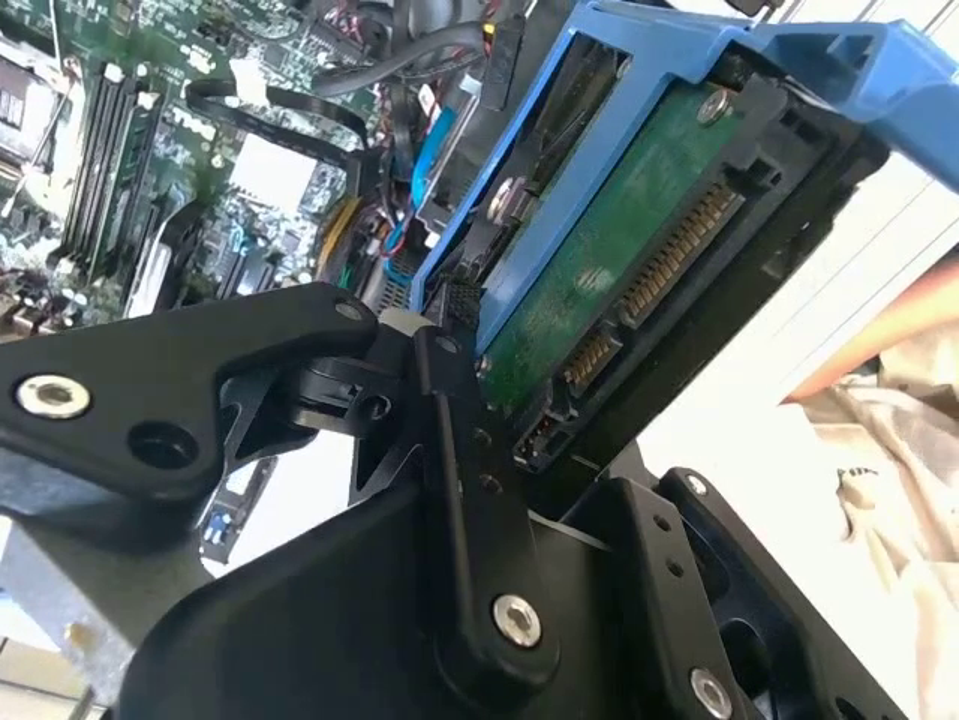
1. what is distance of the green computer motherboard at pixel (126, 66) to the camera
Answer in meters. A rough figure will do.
approximately 0.35 m
